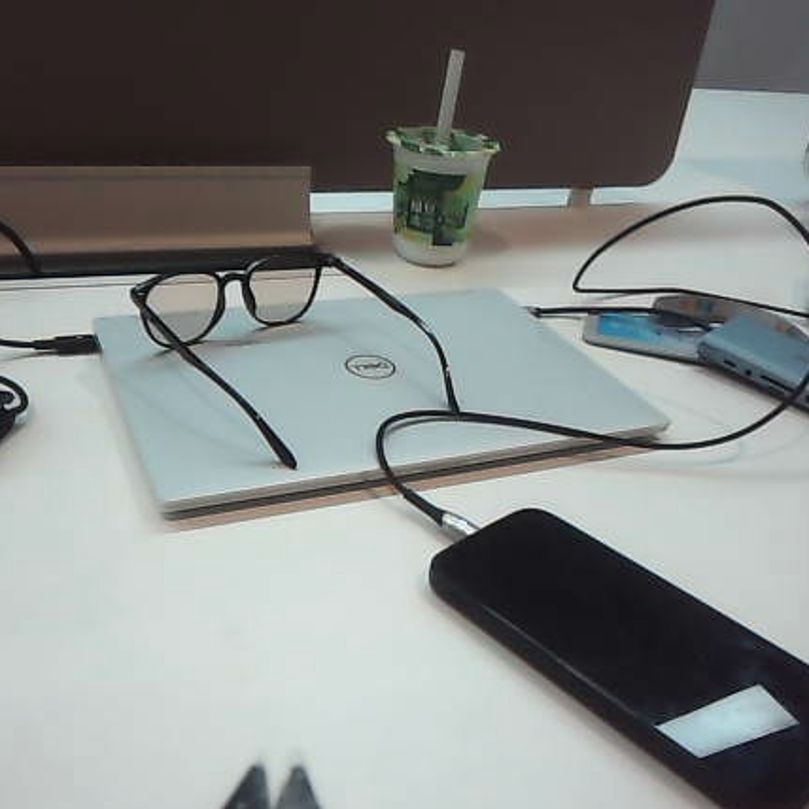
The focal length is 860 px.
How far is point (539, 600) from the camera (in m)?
0.36
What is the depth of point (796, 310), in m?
0.71
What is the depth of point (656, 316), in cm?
64.7
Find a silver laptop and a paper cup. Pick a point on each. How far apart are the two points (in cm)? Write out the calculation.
Silver laptop: at (327, 377), depth ≈ 50.5 cm
Paper cup: at (435, 178), depth ≈ 67.3 cm
Gap across the image ≈ 18.8 cm
Depth gap = 67.3 − 50.5 = 16.8 cm
Distance = √(gap across the image² + depth gap²) = √(18.8² + 16.8²) = 25.2 cm
